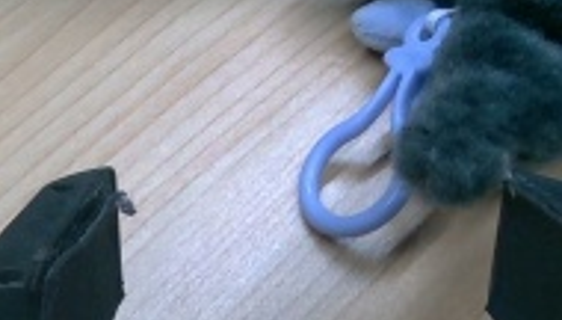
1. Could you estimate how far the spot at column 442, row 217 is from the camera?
5.4 inches
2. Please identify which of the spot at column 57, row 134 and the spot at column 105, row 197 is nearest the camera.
the spot at column 105, row 197
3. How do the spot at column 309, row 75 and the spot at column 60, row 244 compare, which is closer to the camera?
the spot at column 60, row 244
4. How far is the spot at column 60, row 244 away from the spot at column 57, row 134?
3.4 inches
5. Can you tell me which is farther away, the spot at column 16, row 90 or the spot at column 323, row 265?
the spot at column 16, row 90
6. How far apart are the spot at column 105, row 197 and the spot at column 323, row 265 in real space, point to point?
2.2 inches
